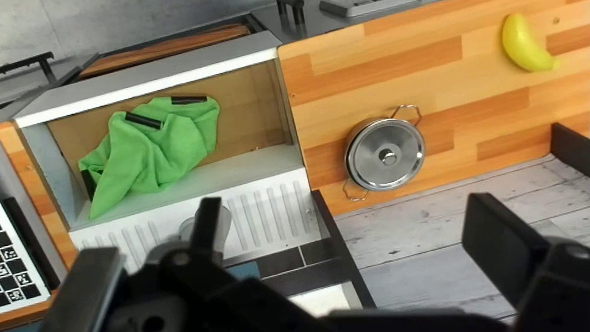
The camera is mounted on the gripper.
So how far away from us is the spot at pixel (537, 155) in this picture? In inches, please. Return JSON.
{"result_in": 24.8}

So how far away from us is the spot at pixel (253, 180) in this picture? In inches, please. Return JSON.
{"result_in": 23.6}

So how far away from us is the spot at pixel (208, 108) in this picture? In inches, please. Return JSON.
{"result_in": 24.7}

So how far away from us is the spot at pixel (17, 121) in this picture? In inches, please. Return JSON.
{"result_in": 20.7}

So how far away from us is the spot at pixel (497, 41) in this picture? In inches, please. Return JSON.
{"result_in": 21.8}

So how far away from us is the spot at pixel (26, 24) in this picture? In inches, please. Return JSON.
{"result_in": 38.0}

